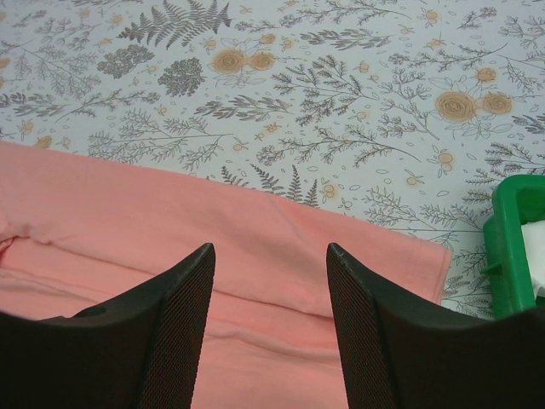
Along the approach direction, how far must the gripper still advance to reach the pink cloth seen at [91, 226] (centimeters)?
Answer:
11.2 cm
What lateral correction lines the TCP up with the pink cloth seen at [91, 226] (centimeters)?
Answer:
17.6 cm left
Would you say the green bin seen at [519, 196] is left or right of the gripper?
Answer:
right
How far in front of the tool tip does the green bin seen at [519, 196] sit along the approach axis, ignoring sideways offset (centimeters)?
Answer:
8.2 cm
